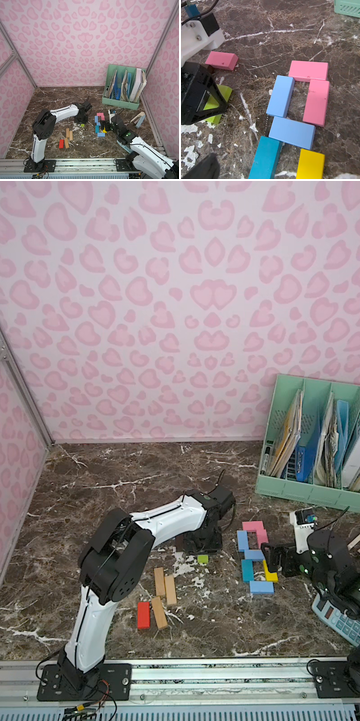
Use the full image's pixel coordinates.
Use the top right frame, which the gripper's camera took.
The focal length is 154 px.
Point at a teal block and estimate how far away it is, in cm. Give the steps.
Position in the image: (264, 165)
Opposite edges: (253, 162), (276, 169)
Apparent size = sqrt((276 - 253)^2 + (169 - 162)^2) = 24 px
Actual size: about 3.2 cm
Depth = focal length * actual size / apparent size = 154 * 3.2 / 24 = 20.5 cm
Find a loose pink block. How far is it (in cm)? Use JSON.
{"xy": [222, 59], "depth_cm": 30.2}
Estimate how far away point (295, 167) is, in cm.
20.5
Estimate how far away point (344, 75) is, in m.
0.241
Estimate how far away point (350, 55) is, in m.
0.252
